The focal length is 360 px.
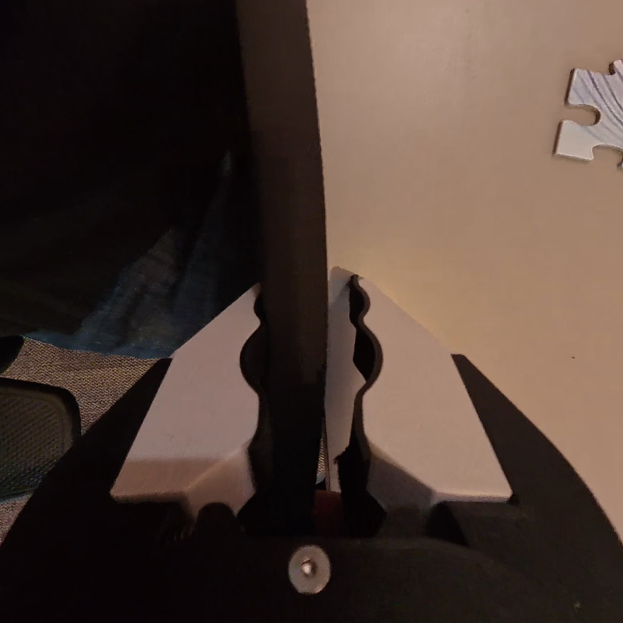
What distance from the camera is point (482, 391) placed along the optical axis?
8.3cm

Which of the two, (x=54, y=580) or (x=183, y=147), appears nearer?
(x=54, y=580)

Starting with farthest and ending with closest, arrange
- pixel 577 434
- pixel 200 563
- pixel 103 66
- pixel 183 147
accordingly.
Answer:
1. pixel 577 434
2. pixel 183 147
3. pixel 103 66
4. pixel 200 563

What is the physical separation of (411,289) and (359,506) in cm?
9.0

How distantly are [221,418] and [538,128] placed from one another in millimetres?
167

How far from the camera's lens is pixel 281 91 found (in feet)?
0.306

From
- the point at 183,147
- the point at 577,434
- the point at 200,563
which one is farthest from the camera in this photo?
the point at 577,434

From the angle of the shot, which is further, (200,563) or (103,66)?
(103,66)

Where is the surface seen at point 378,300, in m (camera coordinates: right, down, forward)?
(0.022, -0.003, 0.117)

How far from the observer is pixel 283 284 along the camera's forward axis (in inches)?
4.08

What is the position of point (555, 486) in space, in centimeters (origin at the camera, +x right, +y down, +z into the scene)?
(4.3, 3.1, 6.3)

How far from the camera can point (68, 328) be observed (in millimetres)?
188

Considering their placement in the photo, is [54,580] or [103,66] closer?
[54,580]

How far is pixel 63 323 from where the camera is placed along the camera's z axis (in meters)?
0.185

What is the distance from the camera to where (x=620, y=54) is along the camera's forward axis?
15.0 centimetres

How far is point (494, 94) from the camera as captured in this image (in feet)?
0.489

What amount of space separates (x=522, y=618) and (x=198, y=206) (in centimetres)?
16.1

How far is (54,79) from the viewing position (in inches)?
4.53

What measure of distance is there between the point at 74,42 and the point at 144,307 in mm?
107

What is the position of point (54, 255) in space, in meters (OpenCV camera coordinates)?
(-0.104, -0.022, 0.149)

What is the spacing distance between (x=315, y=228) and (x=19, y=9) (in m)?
0.102

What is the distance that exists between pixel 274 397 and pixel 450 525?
0.062 metres

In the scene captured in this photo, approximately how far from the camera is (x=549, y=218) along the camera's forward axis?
0.509 ft
